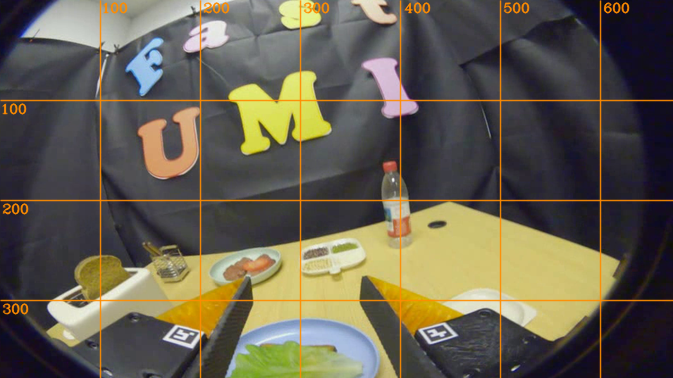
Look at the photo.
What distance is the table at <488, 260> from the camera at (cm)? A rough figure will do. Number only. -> 36
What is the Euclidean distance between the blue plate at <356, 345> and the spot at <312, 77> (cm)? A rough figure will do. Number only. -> 96
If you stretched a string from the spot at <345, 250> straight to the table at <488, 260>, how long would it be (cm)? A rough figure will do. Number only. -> 35
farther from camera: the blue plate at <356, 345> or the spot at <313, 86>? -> spot at <313, 86>
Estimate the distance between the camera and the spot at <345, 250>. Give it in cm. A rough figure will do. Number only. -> 57
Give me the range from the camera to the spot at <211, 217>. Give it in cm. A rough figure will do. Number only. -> 79
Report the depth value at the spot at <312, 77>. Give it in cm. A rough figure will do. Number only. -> 81
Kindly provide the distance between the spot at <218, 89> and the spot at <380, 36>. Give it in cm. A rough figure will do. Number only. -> 78
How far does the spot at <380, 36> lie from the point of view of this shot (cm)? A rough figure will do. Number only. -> 81
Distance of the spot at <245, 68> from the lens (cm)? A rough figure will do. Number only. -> 76
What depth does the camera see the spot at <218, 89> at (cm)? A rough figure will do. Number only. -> 75
